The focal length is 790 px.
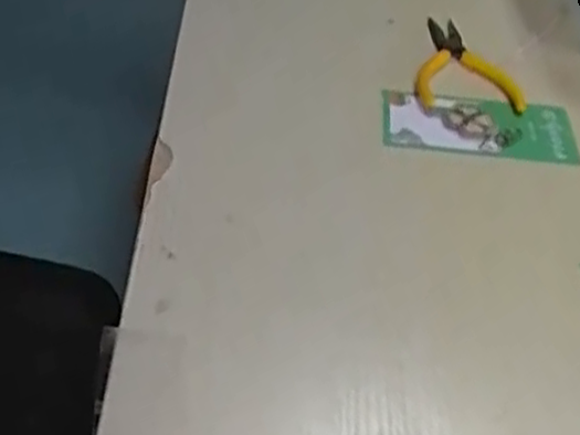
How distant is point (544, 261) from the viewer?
462mm

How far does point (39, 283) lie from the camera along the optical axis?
741 millimetres

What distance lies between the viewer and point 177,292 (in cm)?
41.7

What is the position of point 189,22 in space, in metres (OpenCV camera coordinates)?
(-0.080, -0.155, 0.630)

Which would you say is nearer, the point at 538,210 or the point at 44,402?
the point at 538,210

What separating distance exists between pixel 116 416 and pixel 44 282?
1.358 ft

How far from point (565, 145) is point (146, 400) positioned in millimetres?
337

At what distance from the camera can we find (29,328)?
0.735 m

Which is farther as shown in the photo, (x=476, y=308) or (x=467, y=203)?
(x=467, y=203)

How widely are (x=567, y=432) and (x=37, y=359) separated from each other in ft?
1.688

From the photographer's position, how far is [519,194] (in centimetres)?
50.5

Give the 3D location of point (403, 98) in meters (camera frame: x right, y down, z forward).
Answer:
(0.081, -0.085, 0.570)

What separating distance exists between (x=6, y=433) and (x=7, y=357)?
73 mm

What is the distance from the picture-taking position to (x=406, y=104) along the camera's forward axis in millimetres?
564

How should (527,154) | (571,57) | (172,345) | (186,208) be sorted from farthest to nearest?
(571,57) → (527,154) → (186,208) → (172,345)

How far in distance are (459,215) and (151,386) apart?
0.215m

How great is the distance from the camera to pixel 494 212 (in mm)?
490

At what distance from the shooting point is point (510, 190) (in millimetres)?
508

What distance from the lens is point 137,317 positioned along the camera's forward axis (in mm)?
399

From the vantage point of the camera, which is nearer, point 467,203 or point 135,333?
point 135,333

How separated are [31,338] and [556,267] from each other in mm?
489

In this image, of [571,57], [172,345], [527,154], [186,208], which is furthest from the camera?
[571,57]

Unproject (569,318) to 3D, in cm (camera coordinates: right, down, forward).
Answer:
(15.0, 5.4, 43.4)
